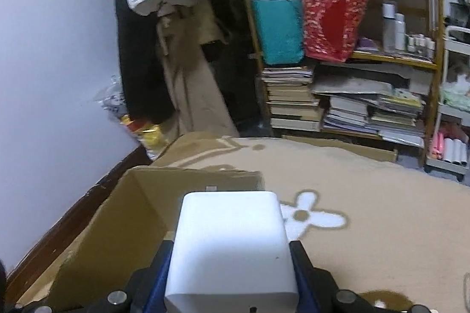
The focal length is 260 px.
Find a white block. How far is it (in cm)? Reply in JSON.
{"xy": [230, 259], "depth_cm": 10.1}
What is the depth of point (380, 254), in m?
0.250
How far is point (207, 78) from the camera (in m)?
0.974
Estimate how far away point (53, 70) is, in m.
0.816
